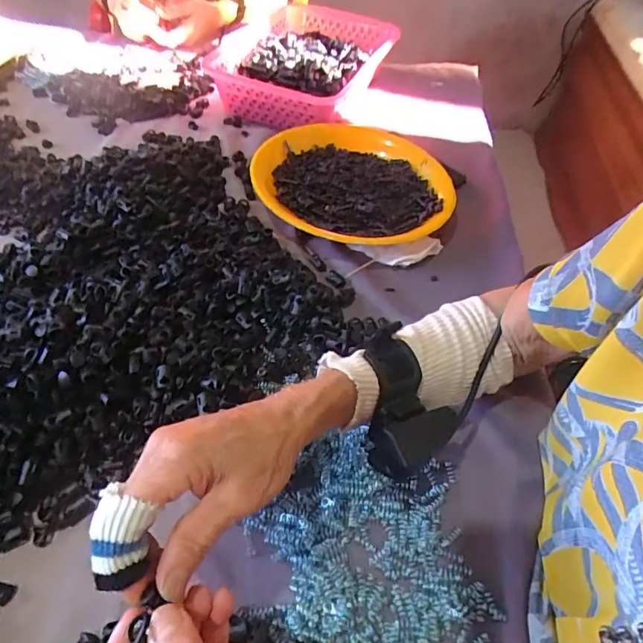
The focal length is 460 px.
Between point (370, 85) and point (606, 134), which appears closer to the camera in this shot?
point (370, 85)

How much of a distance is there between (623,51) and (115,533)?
4.515 ft

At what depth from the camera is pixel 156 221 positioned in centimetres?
51.1

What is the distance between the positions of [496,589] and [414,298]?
0.936 ft

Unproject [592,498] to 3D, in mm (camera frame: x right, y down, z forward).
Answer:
(162, 106, 277)

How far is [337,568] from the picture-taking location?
0.331 meters

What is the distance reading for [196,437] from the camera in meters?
0.227

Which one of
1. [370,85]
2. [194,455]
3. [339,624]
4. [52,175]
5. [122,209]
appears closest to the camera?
[194,455]

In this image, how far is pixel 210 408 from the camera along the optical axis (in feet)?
1.239

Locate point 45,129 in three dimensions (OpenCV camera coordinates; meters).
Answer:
(-0.393, -0.272, 0.658)

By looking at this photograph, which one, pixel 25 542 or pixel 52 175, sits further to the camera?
pixel 52 175

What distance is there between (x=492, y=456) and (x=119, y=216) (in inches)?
17.10

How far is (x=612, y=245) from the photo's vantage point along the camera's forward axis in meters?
0.263

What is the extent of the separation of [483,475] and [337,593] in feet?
0.489

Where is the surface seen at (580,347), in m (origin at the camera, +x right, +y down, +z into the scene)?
(0.169, 0.017, 0.301)

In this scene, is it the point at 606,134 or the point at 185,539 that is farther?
the point at 606,134

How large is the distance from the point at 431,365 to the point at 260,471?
0.512 ft

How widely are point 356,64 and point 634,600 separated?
0.704m

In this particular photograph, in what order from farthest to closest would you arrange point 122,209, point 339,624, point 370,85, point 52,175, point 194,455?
point 370,85 > point 52,175 > point 122,209 > point 339,624 > point 194,455

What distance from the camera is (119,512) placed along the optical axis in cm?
20.9

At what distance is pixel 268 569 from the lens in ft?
1.090

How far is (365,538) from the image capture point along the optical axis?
0.346 metres

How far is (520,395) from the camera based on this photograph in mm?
409
